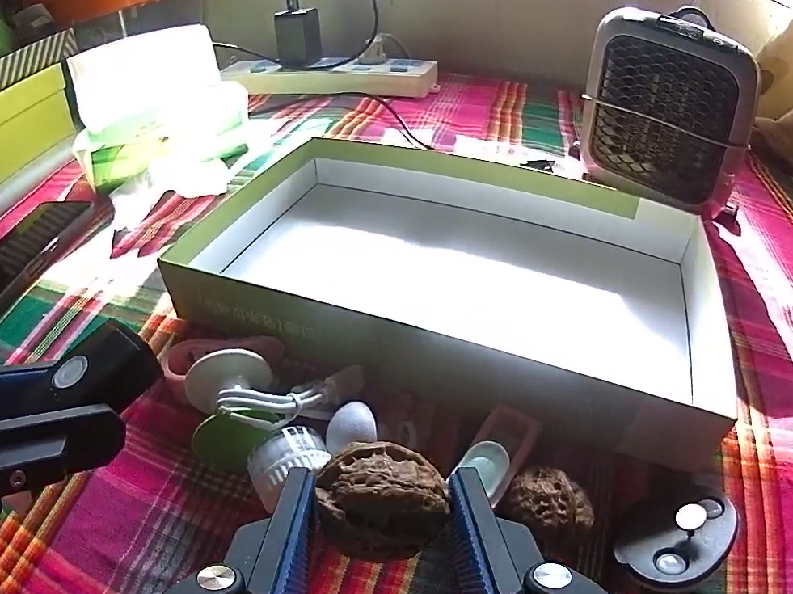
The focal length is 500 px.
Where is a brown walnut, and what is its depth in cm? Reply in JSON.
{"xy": [381, 515], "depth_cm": 10.2}
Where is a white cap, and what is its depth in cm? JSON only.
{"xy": [288, 454], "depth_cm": 14.7}
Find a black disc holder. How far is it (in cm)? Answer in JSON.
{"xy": [676, 535], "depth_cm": 13.0}
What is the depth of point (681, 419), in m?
0.142
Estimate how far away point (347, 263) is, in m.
0.251
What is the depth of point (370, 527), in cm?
10.3
